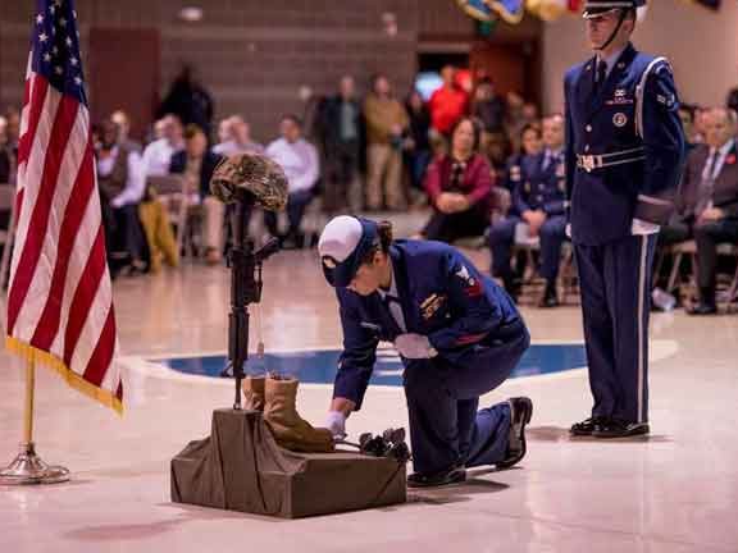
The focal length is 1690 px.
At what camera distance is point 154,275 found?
15747mm

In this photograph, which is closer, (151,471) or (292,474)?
(292,474)

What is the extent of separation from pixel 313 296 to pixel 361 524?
8.24 meters

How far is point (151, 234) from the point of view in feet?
53.4

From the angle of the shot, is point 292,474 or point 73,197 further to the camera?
point 73,197

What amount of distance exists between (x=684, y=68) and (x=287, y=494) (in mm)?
17130

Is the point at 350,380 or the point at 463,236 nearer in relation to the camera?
the point at 350,380

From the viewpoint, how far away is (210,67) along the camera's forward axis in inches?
980

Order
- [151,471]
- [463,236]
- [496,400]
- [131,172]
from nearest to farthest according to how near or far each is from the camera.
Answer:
1. [151,471]
2. [496,400]
3. [463,236]
4. [131,172]

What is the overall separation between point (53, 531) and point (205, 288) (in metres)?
9.05

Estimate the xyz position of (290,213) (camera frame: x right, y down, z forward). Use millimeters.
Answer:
(-864, -695, 18555)

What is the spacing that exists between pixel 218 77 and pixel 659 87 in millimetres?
18378

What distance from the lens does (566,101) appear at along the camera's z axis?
7.40 meters

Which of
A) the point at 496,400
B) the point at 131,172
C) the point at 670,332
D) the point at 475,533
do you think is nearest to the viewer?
the point at 475,533

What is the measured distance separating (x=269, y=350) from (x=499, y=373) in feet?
13.8

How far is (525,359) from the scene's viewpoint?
31.7ft

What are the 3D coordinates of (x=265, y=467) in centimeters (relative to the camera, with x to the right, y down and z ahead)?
(-33, 62, 544)

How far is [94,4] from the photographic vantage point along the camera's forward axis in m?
24.2

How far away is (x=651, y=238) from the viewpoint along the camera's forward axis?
7184 millimetres

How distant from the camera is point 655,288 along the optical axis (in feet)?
40.7

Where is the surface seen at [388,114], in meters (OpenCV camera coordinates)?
(0.28, -2.29, 23.89)

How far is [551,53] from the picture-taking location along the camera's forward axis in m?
26.5

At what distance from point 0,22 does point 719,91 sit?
10.0 m
